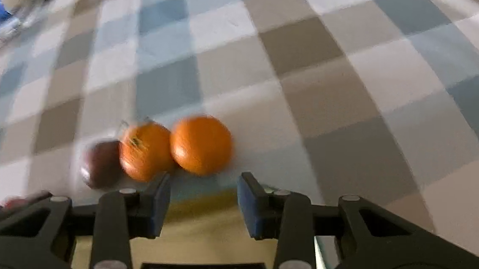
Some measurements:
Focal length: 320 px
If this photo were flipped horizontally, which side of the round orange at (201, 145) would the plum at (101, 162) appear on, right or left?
right
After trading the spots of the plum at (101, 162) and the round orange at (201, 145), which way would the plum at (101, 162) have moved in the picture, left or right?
right
